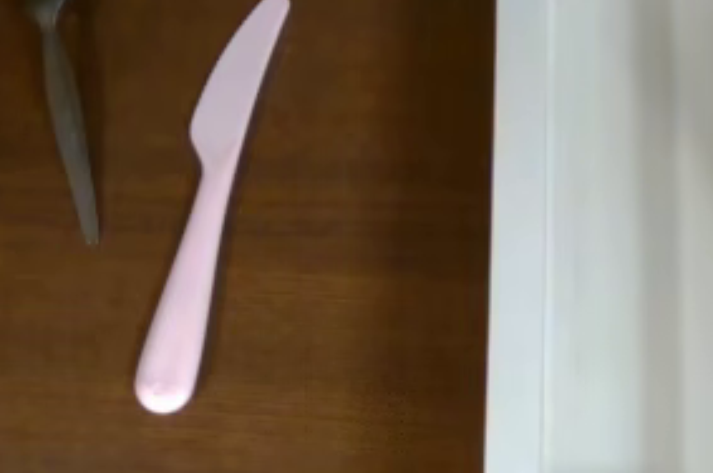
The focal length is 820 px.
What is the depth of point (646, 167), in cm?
32.3
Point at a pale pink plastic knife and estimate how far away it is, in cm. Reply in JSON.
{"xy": [175, 343], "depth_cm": 30.1}
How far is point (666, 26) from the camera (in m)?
0.34
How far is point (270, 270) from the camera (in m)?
0.31
